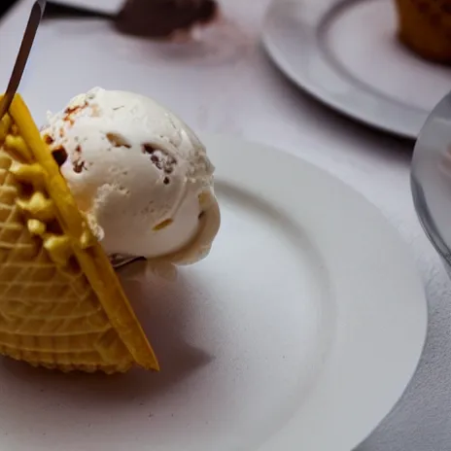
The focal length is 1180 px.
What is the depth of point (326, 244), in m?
0.44
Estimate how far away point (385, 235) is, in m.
0.44
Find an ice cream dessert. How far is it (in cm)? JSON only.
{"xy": [135, 175], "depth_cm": 38.7}
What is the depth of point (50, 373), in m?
0.41
